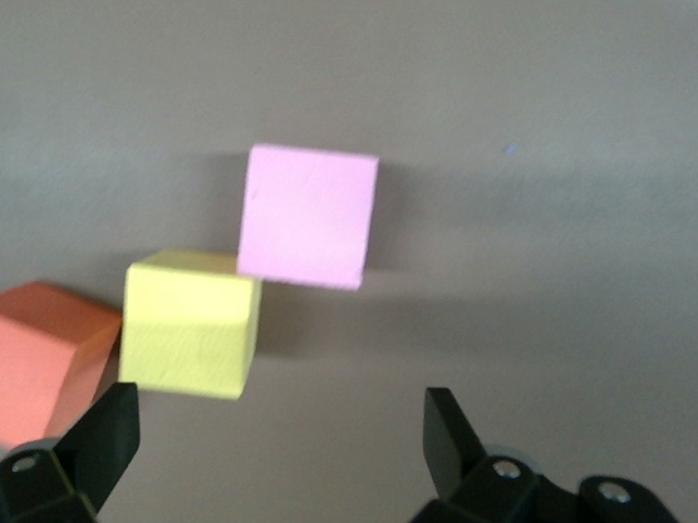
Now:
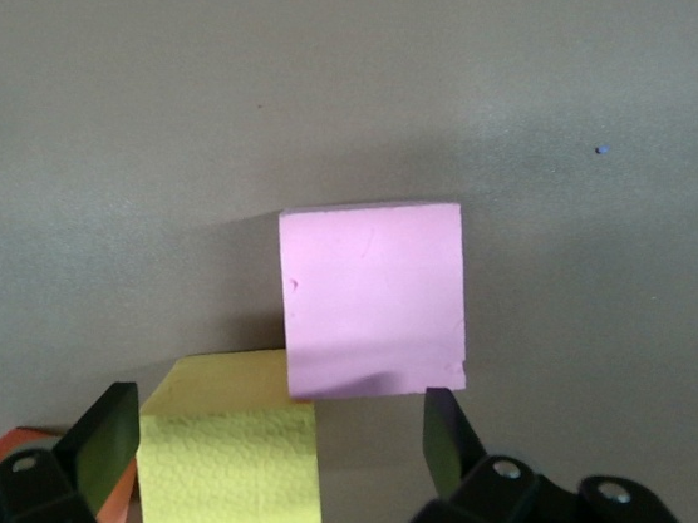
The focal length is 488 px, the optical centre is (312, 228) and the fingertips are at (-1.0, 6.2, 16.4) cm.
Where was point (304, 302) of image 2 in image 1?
[258, 209]
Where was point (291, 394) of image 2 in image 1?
[239, 271]
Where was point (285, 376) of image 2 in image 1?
[236, 259]
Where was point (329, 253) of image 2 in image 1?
[281, 179]
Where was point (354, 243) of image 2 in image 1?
[299, 175]
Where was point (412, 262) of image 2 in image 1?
[337, 194]
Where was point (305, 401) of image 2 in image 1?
[248, 276]
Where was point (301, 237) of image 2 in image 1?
[263, 165]
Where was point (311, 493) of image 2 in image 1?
[243, 341]
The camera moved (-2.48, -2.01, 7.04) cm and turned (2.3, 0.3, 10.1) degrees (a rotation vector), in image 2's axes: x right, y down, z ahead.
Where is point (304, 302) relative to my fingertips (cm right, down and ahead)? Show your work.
Match in image 1: (258, 209)
Lens distortion: small
Corrected for the turn = (258, 209) rotated by (-2.3, -0.3, -10.1) degrees = (255, 238)
Parallax in y = 238 − 302 = -64 px
Pixels from centre = 238 − 228 = 10 px
Depth = (focal length × move down − pixels from centre × move ahead) ÷ parallax = (488 × (-2.01) − 10 × 7.04) ÷ (-64) = (-980.88 − 70.4) ÷ (-64) = -1051.28 ÷ (-64) = 16.4 cm
Right of the camera = (x − centre x) × depth ÷ focal length = (304 − 312) × 16.4 ÷ 488 = -0.3 cm
Down from the camera = (y − centre y) × depth ÷ focal length = (302 − 228) × 16.4 ÷ 488 = 2.5 cm
Offset = (right, down, depth) − fingertips = (-0.3, 2.5, 16.4) − (-1.0, 6.2, 16.4) = (0.7, -3.7, 0.0) cm
Is that point where the fingertips would close? no
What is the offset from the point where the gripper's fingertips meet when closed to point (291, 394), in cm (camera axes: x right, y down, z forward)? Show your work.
Match in image 1: (239, 271)
Lens distortion: small
Corrected for the turn = (239, 271) rotated by (-2.3, -0.3, -10.1) degrees = (246, 303)
Parallax in y = 303 − 394 = -91 px
Pixels from centre = 303 − 228 = 75 px
Depth = (focal length × move down − pixels from centre × move ahead) ÷ parallax = (488 × (-2.01) − 75 × 7.04) ÷ (-91) = (-980.88 − 528) ÷ (-91) = -1508.88 ÷ (-91) = 16.6 cm
Right of the camera = (x − centre x) × depth ÷ focal length = (291 − 312) × 16.6 ÷ 488 = -0.7 cm
Down from the camera = (y − centre y) × depth ÷ focal length = (394 − 228) × 16.6 ÷ 488 = 5.6 cm
Offset = (right, down, depth) − fingertips = (-0.7, 5.6, 16.6) − (-1.0, 6.2, 16.4) = (0.3, -0.6, 0.2) cm
Is that point where the fingertips would close? yes
